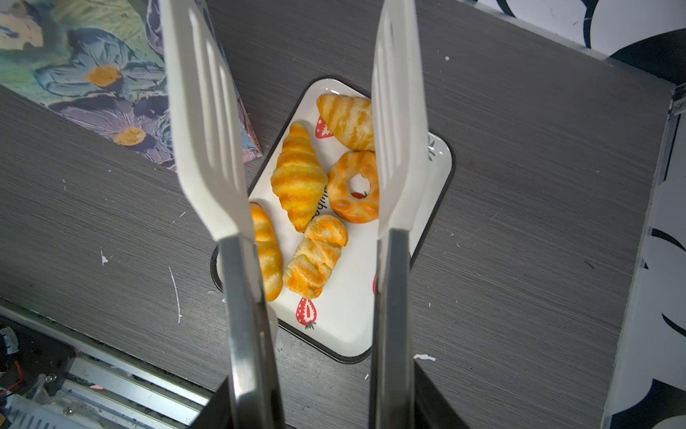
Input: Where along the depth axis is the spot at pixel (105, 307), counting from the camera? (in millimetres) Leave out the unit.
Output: 355
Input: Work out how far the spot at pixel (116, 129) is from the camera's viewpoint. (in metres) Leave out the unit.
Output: 0.215
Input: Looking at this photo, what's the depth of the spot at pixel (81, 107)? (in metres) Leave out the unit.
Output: 0.179
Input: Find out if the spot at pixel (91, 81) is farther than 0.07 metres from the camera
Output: yes
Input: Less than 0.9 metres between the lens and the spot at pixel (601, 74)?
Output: yes
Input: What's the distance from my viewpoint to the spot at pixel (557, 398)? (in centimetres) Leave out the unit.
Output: 36.1
